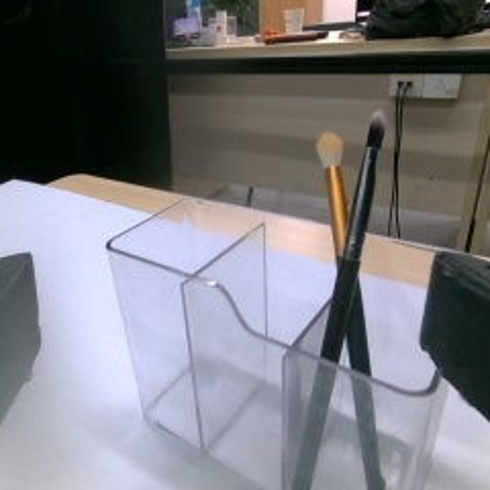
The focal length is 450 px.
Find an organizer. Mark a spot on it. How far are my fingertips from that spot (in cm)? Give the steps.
Where the fingertips would meet: at (224, 270), depth ≈ 11.2 cm
Organizer: at (223, 305), depth ≈ 15.2 cm
Ahead = object depth − fingertip depth = 15.2 − 11.2 = 4.0 cm
Right of the fingertips ≈ 0.3 cm
Down from the fingertips ≈ 1.4 cm
Distance = √(ahead² + right² + down²) = √(4.0² + 0.3² + 1.4²) = 4.2 cm
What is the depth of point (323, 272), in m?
0.19
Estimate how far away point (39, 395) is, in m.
0.25
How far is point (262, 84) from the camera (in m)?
1.50
